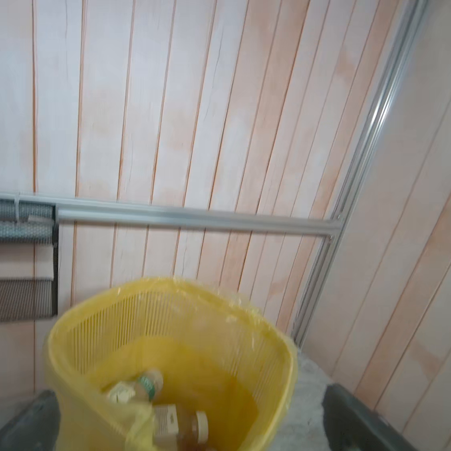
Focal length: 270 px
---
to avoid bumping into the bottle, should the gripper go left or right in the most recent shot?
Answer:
right
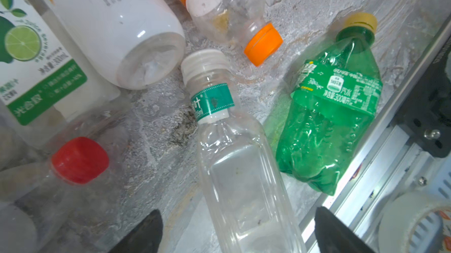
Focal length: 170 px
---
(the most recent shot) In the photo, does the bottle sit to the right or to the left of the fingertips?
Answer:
right
